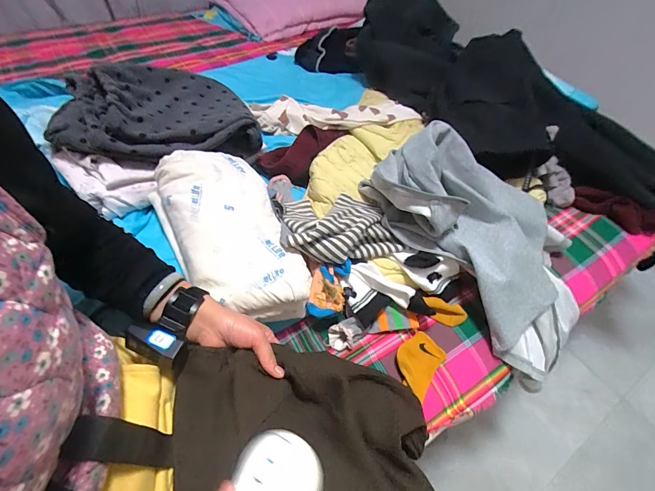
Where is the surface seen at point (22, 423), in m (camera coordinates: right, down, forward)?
(-0.166, 0.097, 0.184)

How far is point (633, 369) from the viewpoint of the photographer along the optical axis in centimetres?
109.1

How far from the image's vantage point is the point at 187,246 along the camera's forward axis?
492 millimetres

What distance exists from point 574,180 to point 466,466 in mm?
744

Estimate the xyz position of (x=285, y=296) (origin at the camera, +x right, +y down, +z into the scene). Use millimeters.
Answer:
(-59, 71, 471)

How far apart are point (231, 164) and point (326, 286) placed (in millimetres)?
282

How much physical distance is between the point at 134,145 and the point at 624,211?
99.6 centimetres

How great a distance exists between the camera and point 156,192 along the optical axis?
1.934ft

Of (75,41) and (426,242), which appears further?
(75,41)

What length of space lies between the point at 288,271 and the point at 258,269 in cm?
4.3

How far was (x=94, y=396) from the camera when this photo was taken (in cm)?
29.0

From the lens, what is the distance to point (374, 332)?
556 mm

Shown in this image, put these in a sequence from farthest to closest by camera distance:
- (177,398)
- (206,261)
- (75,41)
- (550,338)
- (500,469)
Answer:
(75,41)
(500,469)
(550,338)
(206,261)
(177,398)

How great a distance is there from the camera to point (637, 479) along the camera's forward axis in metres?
0.918

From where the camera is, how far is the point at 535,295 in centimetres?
54.6

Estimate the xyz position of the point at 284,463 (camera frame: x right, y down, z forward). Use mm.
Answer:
(-38, 191, 296)

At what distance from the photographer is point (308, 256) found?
539 mm

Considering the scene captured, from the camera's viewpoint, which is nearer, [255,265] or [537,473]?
[255,265]

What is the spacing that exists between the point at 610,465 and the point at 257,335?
3.687 ft

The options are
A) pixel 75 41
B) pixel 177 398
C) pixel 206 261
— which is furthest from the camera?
pixel 75 41

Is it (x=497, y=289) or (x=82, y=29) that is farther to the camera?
(x=82, y=29)

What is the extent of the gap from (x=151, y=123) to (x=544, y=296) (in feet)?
2.370

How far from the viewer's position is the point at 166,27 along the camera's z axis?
136.0cm
